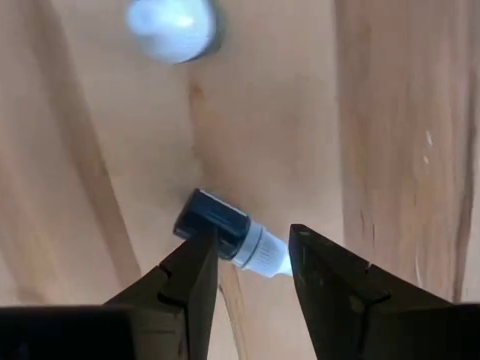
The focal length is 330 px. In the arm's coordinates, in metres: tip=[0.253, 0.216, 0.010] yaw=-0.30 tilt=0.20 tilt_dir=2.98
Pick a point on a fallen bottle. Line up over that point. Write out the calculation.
Fallen bottle: pixel (231, 237)
Spot straight below the gripper: (263, 211)
Offset right in the picture: about -0.009 m
Offset up in the picture: about -0.001 m
Picture right, in the arm's axes = (cos(yaw), sin(yaw)) = (cos(-0.30), sin(-0.30)) = (0.955, -0.296)
Picture up, in the arm's axes = (-sin(yaw), cos(yaw)) = (0.296, 0.955)
Move = offset right * picture right + offset up * picture up = -0.009 * (0.955, -0.296) + (-0.001) * (0.296, 0.955) = (-0.009, 0.002) m
Goal = tip + move = (0.253, 0.216) + (-0.009, 0.002) = (0.244, 0.218) m
Length of the move = sqrt((-0.009)^2 + 0.002^2) = 0.009 m
Already lined up (within 0.02 m)? 0.009 < 0.02, so yes
